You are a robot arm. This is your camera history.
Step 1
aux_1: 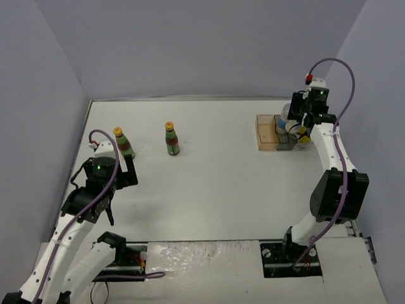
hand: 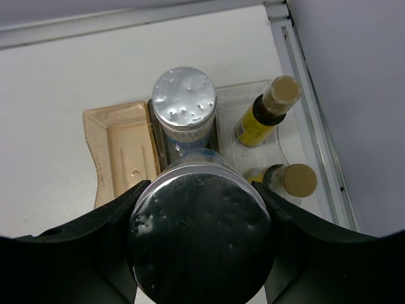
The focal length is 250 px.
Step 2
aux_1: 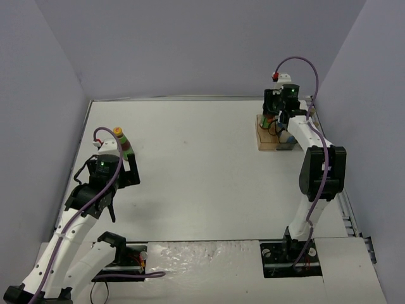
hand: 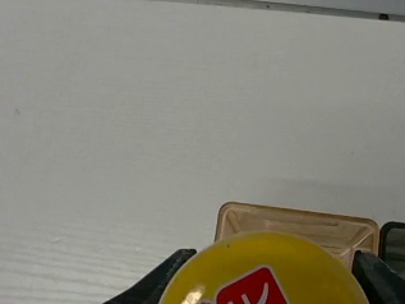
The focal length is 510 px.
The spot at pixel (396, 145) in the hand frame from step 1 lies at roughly 29 cm from the camera.
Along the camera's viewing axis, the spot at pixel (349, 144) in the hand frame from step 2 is 32 cm out.
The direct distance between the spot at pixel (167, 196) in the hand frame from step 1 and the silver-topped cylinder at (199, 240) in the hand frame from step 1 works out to 2 cm.
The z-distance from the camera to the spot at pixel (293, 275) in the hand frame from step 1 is 8 cm.
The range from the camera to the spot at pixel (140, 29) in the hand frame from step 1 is 39 cm.
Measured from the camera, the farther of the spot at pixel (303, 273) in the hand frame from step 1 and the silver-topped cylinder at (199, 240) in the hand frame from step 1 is the silver-topped cylinder at (199, 240) in the hand frame from step 1.
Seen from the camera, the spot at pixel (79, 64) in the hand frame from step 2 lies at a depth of 36 cm.
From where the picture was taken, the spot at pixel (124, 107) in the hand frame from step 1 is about 31 cm away.
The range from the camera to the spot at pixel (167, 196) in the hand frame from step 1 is 9 cm.
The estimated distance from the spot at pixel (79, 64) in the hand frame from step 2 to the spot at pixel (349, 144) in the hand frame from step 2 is 19 cm.
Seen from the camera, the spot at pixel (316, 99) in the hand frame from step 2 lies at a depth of 33 cm.
